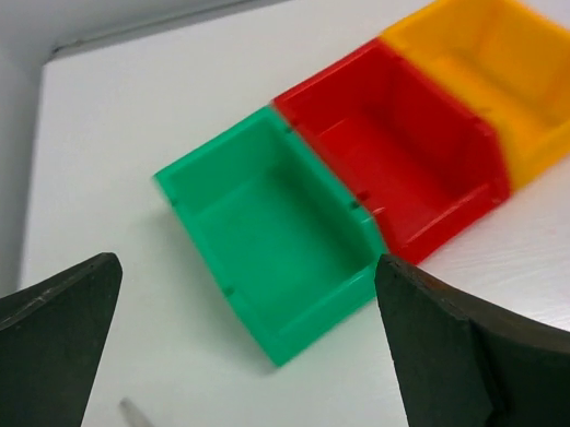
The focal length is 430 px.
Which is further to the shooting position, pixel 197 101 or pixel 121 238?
pixel 197 101

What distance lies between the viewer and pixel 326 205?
366 mm

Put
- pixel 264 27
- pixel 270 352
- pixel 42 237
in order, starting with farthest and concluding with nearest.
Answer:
pixel 264 27 > pixel 42 237 > pixel 270 352

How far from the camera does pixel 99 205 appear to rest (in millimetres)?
434

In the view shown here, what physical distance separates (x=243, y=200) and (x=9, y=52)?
45.3 cm

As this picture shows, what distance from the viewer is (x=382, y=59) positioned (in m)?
0.396

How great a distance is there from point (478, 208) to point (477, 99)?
5.39 inches

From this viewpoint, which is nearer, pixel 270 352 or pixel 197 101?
pixel 270 352

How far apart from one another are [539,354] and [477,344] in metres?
0.018

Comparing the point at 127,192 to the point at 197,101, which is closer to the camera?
the point at 127,192

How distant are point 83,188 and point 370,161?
11.78 inches

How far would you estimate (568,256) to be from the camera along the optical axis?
358mm

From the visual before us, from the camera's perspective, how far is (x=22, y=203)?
1.845 ft

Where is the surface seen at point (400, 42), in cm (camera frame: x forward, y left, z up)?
(38.8, -10.4, 15.4)

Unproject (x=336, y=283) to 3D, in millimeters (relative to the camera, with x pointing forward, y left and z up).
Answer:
(366, -43, -60)

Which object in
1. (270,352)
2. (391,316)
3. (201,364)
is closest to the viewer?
(391,316)

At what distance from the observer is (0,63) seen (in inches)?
22.82

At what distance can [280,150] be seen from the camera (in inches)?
15.14

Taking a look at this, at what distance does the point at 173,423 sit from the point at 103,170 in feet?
0.876

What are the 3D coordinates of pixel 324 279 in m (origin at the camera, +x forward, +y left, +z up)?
(0.370, -0.033, -0.056)

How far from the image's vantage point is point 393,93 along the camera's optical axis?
418 mm

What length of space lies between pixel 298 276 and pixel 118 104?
300mm

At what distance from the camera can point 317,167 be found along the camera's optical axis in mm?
336
